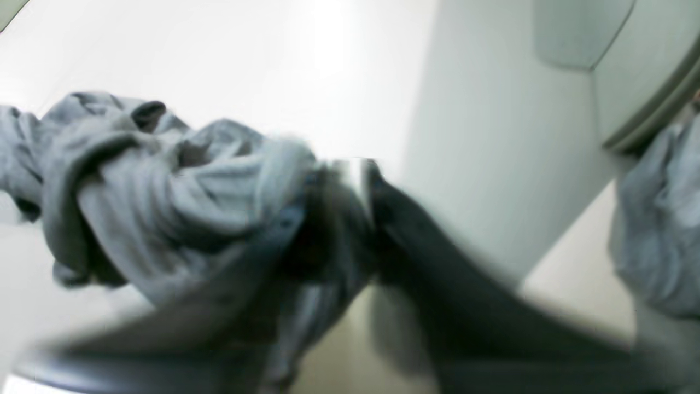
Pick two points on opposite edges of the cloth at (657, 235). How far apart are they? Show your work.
True span ≈ 13.6 cm
Edge pixels: (657, 135), (657, 308)
Span in the image = 308 - 135 = 173 px
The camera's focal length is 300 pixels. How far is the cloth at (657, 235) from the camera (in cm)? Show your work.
Depth = focal length × true span / span in the image = 300 × 13.6 / 173 = 23.6 cm
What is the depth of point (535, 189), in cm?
26.9
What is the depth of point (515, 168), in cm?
27.9
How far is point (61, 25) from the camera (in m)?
0.41
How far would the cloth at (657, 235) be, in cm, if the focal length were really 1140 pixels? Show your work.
Depth = focal length × true span / span in the image = 1140 × 13.6 / 173 = 89.6 cm
